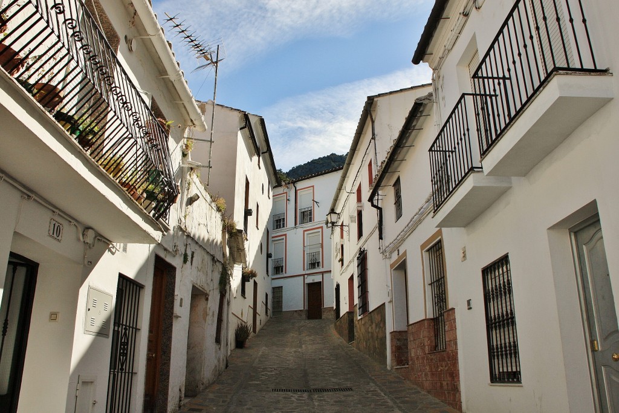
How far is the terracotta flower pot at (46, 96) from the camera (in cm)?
490.2
